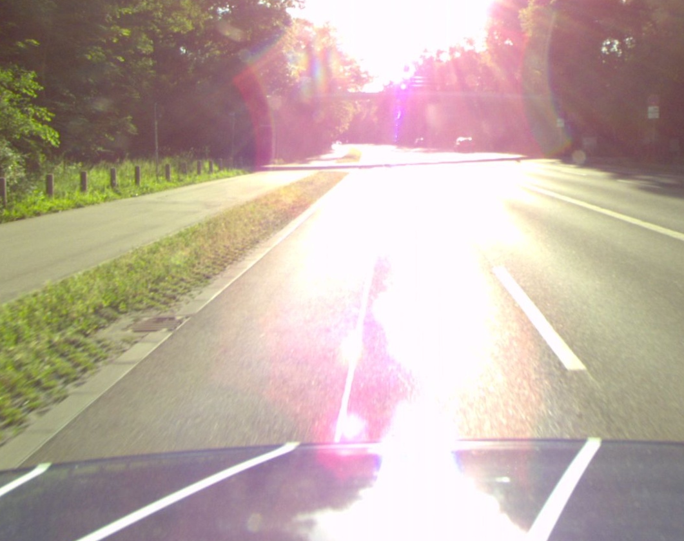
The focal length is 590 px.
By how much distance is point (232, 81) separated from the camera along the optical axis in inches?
1954

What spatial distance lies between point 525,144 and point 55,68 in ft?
165

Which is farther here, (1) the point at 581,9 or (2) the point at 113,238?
(1) the point at 581,9

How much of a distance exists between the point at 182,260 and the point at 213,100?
46017mm

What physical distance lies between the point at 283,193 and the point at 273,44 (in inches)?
1270

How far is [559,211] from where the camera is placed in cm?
1235

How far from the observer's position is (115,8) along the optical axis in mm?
21703

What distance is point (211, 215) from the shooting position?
46.3 feet

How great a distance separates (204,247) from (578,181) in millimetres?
14457

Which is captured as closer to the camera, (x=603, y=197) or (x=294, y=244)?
(x=294, y=244)

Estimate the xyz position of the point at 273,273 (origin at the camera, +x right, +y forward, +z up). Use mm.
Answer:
(-865, 7989, 18)

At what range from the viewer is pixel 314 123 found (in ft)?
232

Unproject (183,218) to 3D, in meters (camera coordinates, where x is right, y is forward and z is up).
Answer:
(-3.47, 13.52, 1.23)

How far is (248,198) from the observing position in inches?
692

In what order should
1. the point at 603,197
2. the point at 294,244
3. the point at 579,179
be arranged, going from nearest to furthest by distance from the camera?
the point at 294,244
the point at 603,197
the point at 579,179

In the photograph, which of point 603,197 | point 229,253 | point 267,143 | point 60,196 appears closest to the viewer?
point 229,253

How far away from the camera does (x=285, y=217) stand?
1329 centimetres

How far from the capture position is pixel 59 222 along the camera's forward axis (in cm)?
1328

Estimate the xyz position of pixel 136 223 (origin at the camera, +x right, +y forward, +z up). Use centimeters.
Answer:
(-428, 1290, 107)

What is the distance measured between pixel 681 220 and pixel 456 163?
26.4 m

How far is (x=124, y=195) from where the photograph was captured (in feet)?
59.2

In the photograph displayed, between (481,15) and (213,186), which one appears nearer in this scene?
(213,186)

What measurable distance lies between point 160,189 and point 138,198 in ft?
6.53
